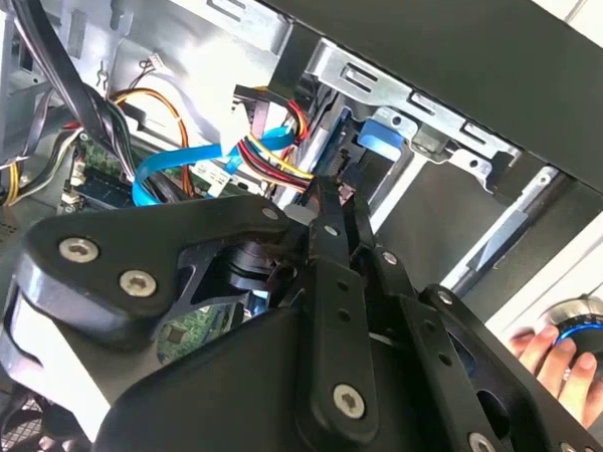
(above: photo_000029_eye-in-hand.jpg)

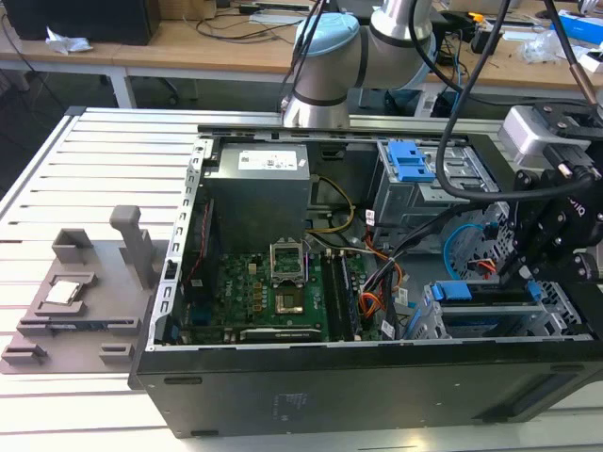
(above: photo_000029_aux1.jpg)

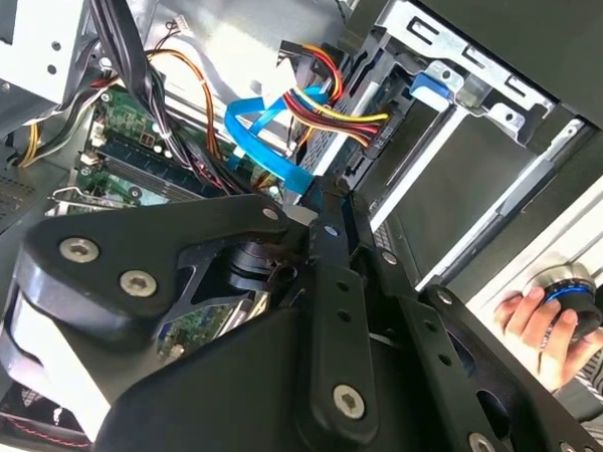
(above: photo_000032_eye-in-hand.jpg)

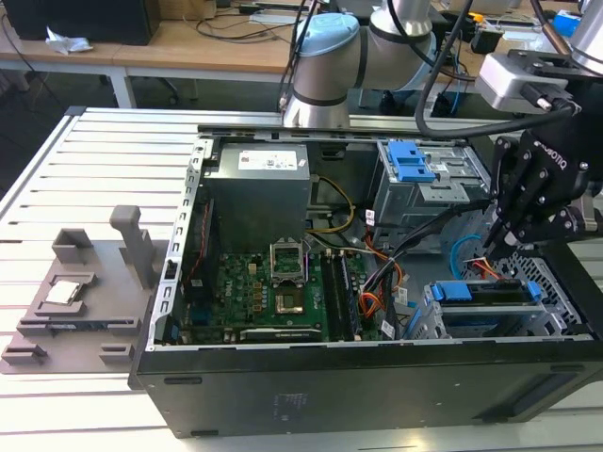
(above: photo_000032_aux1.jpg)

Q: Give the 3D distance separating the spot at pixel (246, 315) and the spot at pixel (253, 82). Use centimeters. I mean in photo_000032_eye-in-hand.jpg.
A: 19.3 cm
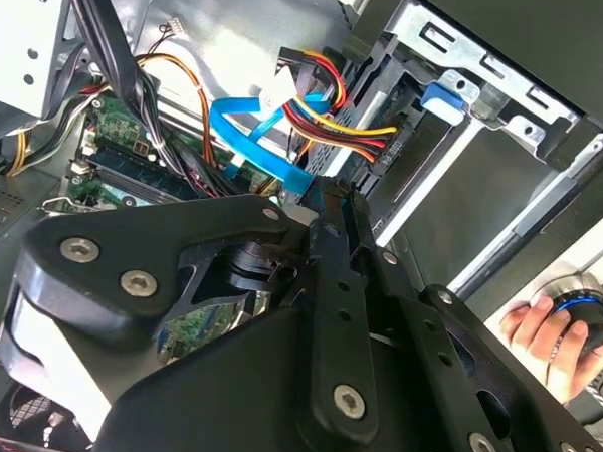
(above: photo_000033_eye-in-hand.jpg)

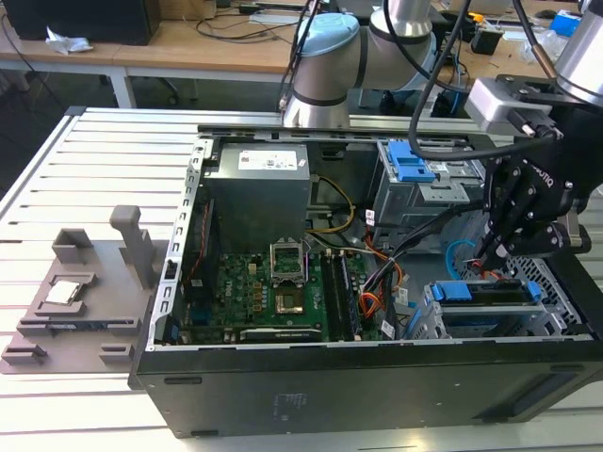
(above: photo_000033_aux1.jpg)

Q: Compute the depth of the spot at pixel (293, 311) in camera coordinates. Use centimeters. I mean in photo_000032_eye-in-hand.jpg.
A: Looks like 8.7 cm.
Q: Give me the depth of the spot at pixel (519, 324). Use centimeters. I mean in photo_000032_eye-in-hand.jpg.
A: About 41.2 cm from the camera.
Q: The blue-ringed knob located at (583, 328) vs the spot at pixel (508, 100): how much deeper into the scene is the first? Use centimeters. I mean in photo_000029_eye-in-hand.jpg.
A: 24.4 cm behind.
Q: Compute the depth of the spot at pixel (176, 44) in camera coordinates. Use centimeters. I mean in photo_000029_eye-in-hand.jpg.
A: Looks like 28.5 cm.
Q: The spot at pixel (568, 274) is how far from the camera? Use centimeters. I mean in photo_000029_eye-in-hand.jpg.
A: The camera is 37.5 cm from the spot at pixel (568, 274).
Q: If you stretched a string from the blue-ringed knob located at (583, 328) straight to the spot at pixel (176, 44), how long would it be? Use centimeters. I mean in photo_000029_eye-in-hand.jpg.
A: Roughly 43.3 cm in a straight line.
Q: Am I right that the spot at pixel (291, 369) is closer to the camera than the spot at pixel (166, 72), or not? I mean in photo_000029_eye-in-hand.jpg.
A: Yes.
